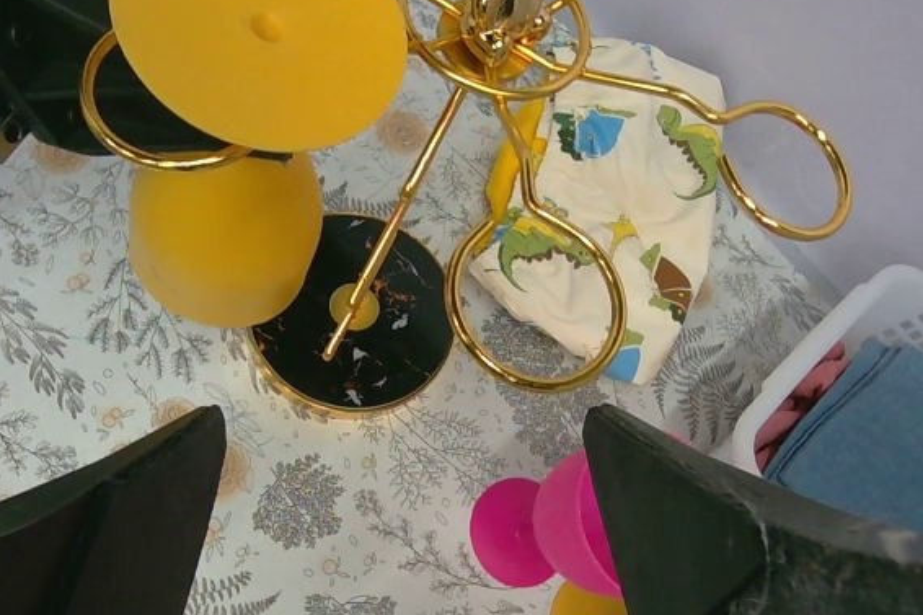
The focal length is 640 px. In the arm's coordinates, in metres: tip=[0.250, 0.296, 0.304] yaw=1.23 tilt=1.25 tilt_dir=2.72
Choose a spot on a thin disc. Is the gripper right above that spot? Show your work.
Thin disc: pixel (269, 41)
Where the gripper would land: (304, 521)
Error right in the image: about -0.039 m
Error up in the image: about 0.094 m
Image right, in the arm's axes = (cos(yaw), sin(yaw)) = (cos(1.23), sin(1.23)) = (0.334, 0.942)
Image up, in the arm's axes = (-sin(yaw), cos(yaw)) = (-0.942, 0.334)
Move = error right * image right + error up * image up = -0.039 * (0.334, 0.942) + 0.094 * (-0.942, 0.334) = (-0.102, -0.005) m
New position = tip + move = (0.250, 0.296) + (-0.102, -0.005) = (0.148, 0.291) m
Length of the move = sqrt((-0.102)^2 + (-0.005)^2) = 0.102 m
Lined up (within 0.02 m)? 0.102 >= 0.02, so no
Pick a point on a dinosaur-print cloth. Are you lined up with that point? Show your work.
Dinosaur-print cloth: pixel (628, 165)
Where the gripper would land: (304, 521)
Error right in the image: about 0.243 m
Error up in the image: about 0.280 m
Image right, in the arm's axes = (cos(yaw), sin(yaw)) = (cos(1.23), sin(1.23)) = (0.334, 0.942)
Image up, in the arm's axes = (-sin(yaw), cos(yaw)) = (-0.942, 0.334)
Move = error right * image right + error up * image up = 0.243 * (0.334, 0.942) + 0.280 * (-0.942, 0.334) = (-0.183, 0.322) m
New position = tip + move = (0.250, 0.296) + (-0.183, 0.322) = (0.067, 0.618) m
Length of the move = sqrt((-0.183)^2 + 0.322^2) = 0.370 m
Lined up (within 0.02 m)? 0.370 >= 0.02, so no
